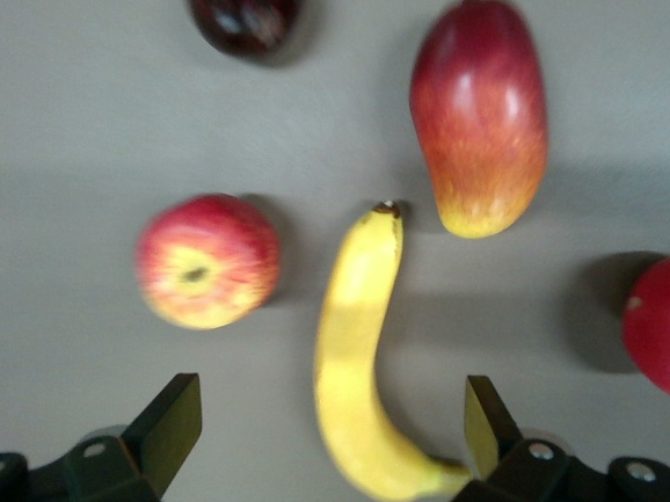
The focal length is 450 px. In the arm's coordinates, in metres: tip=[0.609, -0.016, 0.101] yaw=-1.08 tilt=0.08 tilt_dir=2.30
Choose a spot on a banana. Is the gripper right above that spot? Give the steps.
Banana: pixel (354, 351)
Spot straight below the gripper: (354, 322)
Gap right in the picture ≈ -0.001 m
Gap up in the picture ≈ -0.019 m
Picture right, in the arm's axes = (cos(yaw), sin(yaw)) = (cos(-1.08), sin(-1.08)) = (0.471, -0.882)
Picture up, in the arm's axes = (-sin(yaw), cos(yaw)) = (0.882, 0.471)
Move = gap right * picture right + gap up * picture up = -0.001 * (0.471, -0.882) + (-0.019) * (0.882, 0.471) = (-0.017, -0.008) m
New position = tip + move = (0.609, -0.016) + (-0.017, -0.008) = (0.592, -0.024) m
Length of the move = sqrt((-0.017)^2 + (-0.008)^2) = 0.019 m
Lined up (within 0.02 m)? 0.019 < 0.02, so yes
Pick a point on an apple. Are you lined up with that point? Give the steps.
Apple: pixel (205, 261)
Spot straight below the gripper: (354, 322)
Gap right in the picture ≈ -0.071 m
Gap up in the picture ≈ 0.040 m
Picture right, in the arm's axes = (cos(yaw), sin(yaw)) = (cos(-1.08), sin(-1.08)) = (0.471, -0.882)
Picture up, in the arm's axes = (-sin(yaw), cos(yaw)) = (0.882, 0.471)
Move = gap right * picture right + gap up * picture up = -0.071 * (0.471, -0.882) + 0.040 * (0.882, 0.471) = (0.002, 0.081) m
New position = tip + move = (0.609, -0.016) + (0.002, 0.081) = (0.611, 0.065) m
Length of the move = sqrt(0.002^2 + 0.081^2) = 0.081 m
Lined up (within 0.02 m)? 0.081 >= 0.02, so no
